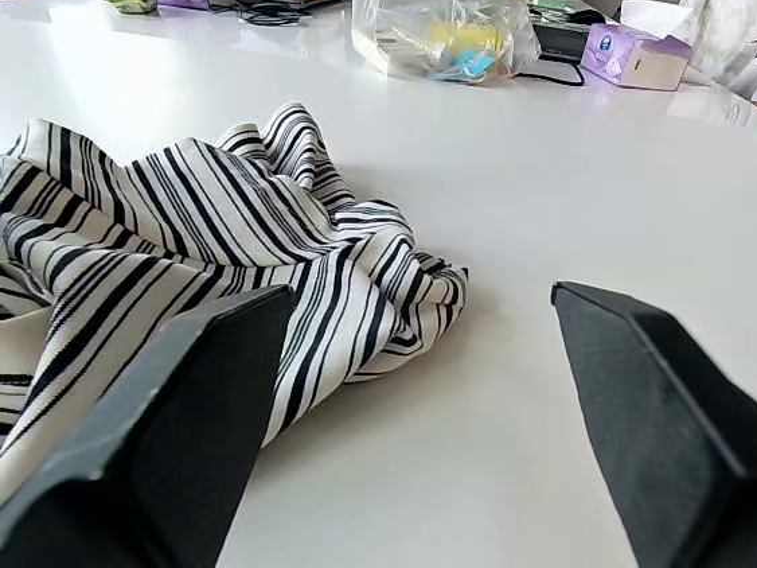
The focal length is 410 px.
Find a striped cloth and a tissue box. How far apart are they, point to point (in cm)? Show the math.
Striped cloth: at (339, 245), depth ≈ 18.1 cm
Tissue box: at (628, 57), depth ≈ 56.7 cm
Gap in the image plane ≈ 42.6 cm
Depth gap = 56.7 - 18.1 = 38.6 cm
Straight-line distance = √(gap in the image plane² + depth gap²) = √(42.6² + 38.6²) = 57.5 cm
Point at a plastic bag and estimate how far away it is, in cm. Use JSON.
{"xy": [434, 16], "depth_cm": 50.9}
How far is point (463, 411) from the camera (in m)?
0.152
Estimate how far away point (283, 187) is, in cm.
20.2
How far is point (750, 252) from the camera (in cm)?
27.0
